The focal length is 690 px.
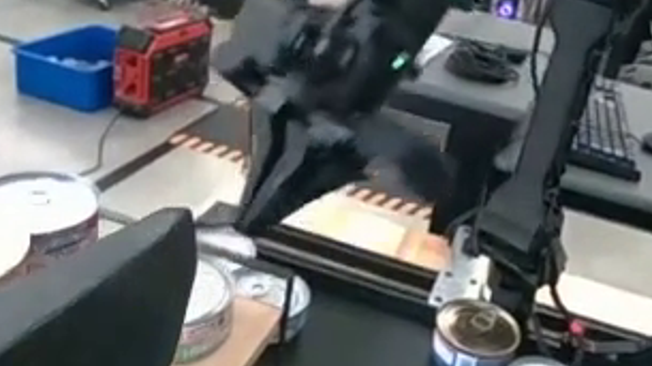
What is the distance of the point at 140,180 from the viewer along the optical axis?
2.625m

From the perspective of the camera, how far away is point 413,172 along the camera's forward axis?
1.217 ft

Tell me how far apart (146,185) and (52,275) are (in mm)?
2605

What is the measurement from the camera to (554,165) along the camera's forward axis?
2.211ft

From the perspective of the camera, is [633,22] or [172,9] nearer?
[633,22]

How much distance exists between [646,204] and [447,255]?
1.060 feet

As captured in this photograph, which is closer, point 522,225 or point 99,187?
point 522,225

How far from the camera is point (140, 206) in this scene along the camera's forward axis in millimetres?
2478

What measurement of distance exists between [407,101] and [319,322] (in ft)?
1.455

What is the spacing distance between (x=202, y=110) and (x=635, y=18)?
281.0cm

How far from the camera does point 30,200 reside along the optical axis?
1.642ft

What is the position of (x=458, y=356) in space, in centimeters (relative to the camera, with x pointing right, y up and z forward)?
(13.0, -16.7, 67.9)

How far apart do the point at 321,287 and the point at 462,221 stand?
23.3 centimetres

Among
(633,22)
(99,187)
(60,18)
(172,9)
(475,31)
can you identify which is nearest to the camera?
(633,22)

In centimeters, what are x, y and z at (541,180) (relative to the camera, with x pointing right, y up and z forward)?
(21.6, 0.2, 67.6)

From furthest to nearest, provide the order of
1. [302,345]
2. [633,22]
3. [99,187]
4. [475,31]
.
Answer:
1. [99,187]
2. [475,31]
3. [302,345]
4. [633,22]

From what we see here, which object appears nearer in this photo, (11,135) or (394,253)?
(394,253)

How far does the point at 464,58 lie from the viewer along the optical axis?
3.711 ft

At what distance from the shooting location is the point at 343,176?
0.420 m

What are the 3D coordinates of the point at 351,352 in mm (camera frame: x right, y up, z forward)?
(28, -167, 709)

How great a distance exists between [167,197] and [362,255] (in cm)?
180.9

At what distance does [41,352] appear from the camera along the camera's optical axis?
0.072 m

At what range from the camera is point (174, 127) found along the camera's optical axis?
305.4 centimetres
